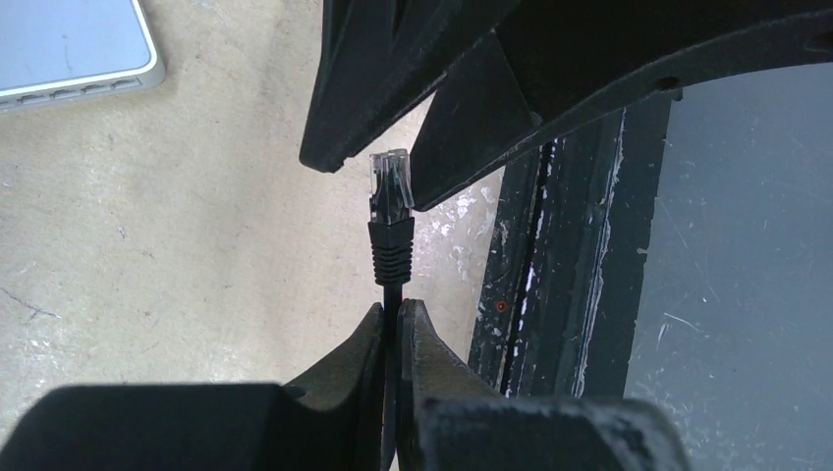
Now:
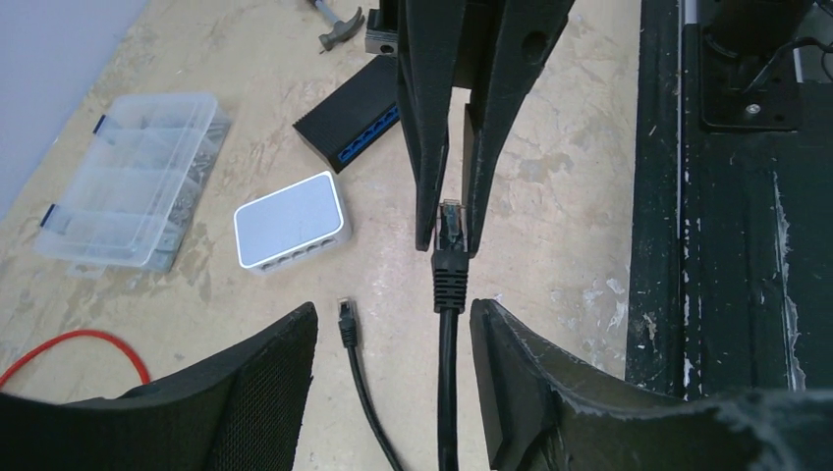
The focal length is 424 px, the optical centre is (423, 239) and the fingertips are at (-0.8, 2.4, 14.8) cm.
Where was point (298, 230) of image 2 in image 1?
[61, 50]
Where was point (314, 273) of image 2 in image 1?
[99, 128]
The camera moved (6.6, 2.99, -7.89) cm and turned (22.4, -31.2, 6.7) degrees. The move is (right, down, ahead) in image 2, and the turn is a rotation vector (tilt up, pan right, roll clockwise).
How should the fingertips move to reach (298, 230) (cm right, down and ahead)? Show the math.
Same point in image 1: (61, 50)
Lens distortion: small
Corrected for the turn = (61, 50) rotated by (-22.4, 31.2, -6.7) degrees = (360, 270)
Shift in x = 360 − 298 = 62 px
Pixels from centre = 360 − 423 = -63 px
Depth = (focal length × move right − pixels from centre × move ahead) / shift = (424 × 6.6 − (-63) × (-7.89)) / 62 = (2798.4 − 497.07) / 62 = 2301.33 / 62 = 37.1 cm
Right of the camera = (x − centre x) × depth / focal length = (298 − 423) × 37.1 / 424 = -10.9 cm
Down from the camera = (y − centre y) × depth / focal length = (230 − 239) × 37.1 / 424 = -0.8 cm
Offset = (right, down, depth) − fingertips = (-10.9, -0.8, 37.1) − (-0.8, 2.4, 14.8) = (-10.1, -3.2, 22.3) cm
Is that point where the fingertips would close? no
